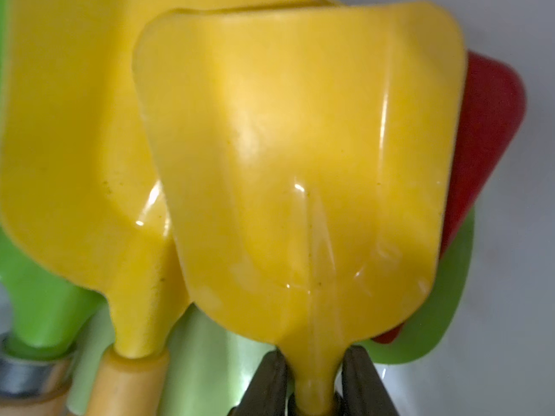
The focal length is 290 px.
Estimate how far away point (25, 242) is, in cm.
7.1
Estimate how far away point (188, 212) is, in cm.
7.6
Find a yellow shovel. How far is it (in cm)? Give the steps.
Pixel: (302, 108)
Opposite edges: (171, 218), (444, 206)
Size in the image = √((444 − 171)² + (218 − 206)²) = 273 px
Real size ≈ 7.3 cm
Distance from the camera = focal length × real size / size in the image = 290 × 7.3 / 273 = 7.8 cm
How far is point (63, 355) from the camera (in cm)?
9.1
